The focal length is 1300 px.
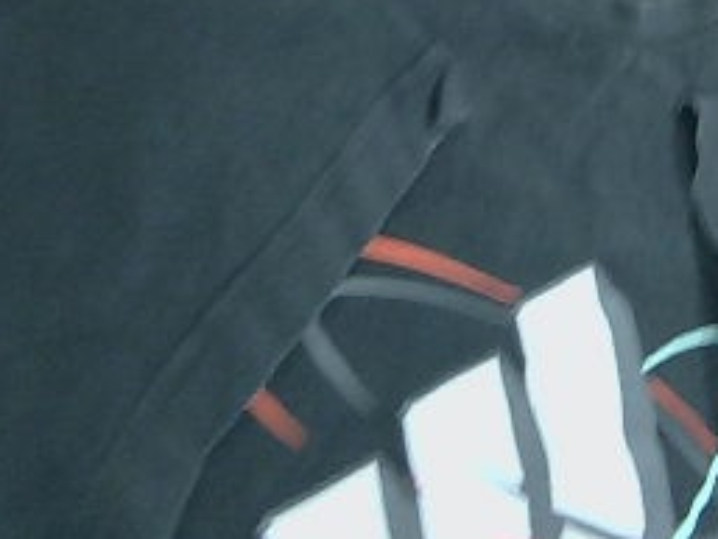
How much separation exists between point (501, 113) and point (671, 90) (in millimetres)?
79

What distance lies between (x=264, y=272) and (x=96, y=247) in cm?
4.4

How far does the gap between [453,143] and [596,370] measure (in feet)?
0.28

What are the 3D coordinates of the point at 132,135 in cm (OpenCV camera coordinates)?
(-5.2, -3.1, 30.7)

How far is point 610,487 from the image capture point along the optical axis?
0.40m

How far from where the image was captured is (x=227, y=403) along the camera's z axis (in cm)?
31.8

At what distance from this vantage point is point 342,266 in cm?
33.9

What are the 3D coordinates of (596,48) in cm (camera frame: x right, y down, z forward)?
(7.4, -6.9, 40.0)

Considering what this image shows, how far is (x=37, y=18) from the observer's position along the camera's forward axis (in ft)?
0.97

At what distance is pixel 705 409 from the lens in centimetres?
42.7

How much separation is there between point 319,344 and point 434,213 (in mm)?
51

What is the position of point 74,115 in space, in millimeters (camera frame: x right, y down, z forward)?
(-64, -35, 300)

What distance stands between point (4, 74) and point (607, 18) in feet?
0.64

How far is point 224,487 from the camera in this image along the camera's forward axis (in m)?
0.32

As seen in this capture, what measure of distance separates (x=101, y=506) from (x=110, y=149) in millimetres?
79

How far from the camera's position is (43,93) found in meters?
0.30

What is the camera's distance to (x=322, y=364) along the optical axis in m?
0.34

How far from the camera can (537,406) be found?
38.2 cm
